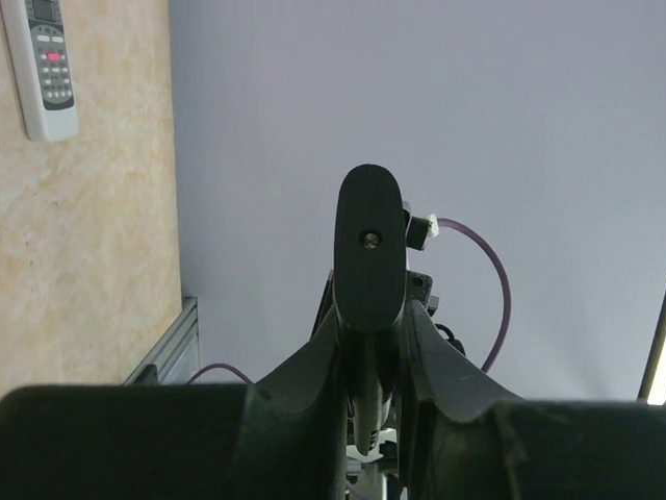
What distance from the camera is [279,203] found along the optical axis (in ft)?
2.669

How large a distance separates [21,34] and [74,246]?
0.195 metres

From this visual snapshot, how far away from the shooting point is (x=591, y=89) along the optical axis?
2.434 feet

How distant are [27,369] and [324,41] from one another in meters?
0.603

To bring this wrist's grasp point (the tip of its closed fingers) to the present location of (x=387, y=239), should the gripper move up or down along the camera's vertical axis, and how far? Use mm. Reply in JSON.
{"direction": "up", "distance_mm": 22}

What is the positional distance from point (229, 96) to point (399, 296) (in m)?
0.747

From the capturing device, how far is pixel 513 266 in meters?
0.835

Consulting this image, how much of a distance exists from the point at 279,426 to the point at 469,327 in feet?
2.909

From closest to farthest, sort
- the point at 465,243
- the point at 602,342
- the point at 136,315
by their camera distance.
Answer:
the point at 136,315, the point at 465,243, the point at 602,342

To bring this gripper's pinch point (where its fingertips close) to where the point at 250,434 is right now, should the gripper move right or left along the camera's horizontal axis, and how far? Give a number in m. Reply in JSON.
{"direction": "left", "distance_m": 0.023}

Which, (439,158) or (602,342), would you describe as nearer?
(439,158)

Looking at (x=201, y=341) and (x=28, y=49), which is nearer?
(x=28, y=49)

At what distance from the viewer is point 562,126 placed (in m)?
0.761

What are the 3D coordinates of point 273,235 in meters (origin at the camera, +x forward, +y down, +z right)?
(0.831, -0.025, -0.106)

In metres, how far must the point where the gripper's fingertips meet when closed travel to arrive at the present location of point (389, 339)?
0.055

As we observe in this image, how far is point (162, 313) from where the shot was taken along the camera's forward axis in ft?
2.378

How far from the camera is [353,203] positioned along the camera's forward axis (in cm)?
9.6

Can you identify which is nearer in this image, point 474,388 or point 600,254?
point 474,388

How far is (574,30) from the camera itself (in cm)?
71.8

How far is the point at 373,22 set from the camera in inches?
28.60

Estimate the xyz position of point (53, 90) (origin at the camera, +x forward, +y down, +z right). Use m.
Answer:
(0.400, -0.134, -0.233)

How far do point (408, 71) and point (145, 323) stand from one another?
1.856 ft

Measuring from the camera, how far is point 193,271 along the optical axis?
2.802 ft

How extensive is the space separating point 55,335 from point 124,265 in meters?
0.146

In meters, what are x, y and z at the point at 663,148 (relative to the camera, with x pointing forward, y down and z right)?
(0.766, -0.188, 0.611)

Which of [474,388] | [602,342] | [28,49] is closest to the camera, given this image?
[474,388]

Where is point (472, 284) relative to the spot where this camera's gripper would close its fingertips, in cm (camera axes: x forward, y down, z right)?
(70.0, 4.8, 25.6)
